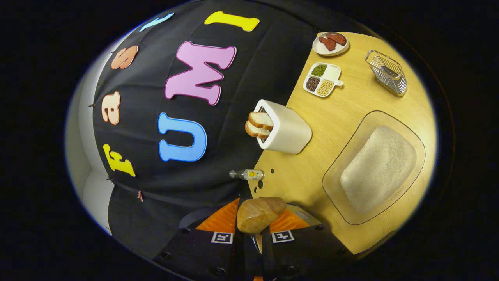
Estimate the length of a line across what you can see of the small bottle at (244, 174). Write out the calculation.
Real size ≈ 18.4 cm
Edges: (229, 174), (264, 174)
Apparent size = 264 - 229 = 35 px
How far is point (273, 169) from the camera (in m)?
0.594
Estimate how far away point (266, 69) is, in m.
0.537
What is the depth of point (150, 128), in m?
0.533
